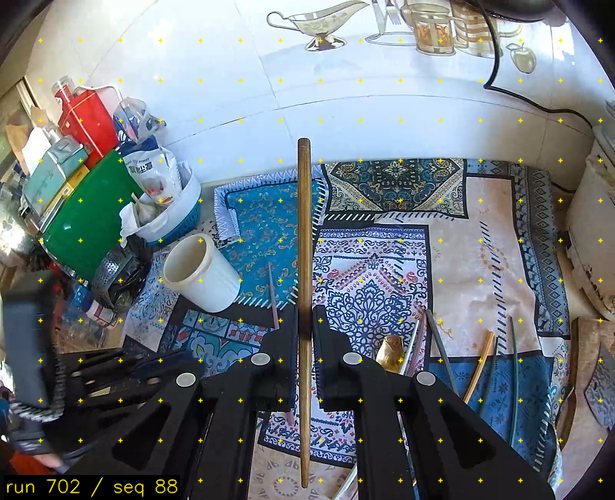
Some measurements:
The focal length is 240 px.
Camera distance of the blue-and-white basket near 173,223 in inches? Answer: From the viewpoint of this photo, the blue-and-white basket near 173,223 is 16.0in away.
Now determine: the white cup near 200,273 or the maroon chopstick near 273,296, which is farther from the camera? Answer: Looking at the white cup near 200,273 and the maroon chopstick near 273,296, the one further back is the maroon chopstick.
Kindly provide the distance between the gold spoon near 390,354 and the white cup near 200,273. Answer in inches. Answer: A straight line from the gold spoon near 390,354 to the white cup near 200,273 would be 9.5in long.
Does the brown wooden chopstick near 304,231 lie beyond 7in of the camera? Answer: no
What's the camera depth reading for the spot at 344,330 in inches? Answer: The spot at 344,330 sits 10.8in from the camera.
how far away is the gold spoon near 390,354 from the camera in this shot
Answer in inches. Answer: The gold spoon near 390,354 lies at roughly 9.0in from the camera.
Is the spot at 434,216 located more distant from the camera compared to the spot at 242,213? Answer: no
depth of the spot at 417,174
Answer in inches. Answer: The spot at 417,174 sits 13.0in from the camera.
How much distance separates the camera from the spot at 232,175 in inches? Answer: The range from the camera to the spot at 232,175 is 18.7in.
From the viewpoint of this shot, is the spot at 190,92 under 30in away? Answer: yes
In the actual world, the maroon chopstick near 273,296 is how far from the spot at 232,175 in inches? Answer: The vector from the maroon chopstick near 273,296 to the spot at 232,175 has a length of 11.4in.
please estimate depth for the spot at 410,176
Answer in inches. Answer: The spot at 410,176 appears at a camera distance of 13.4in.
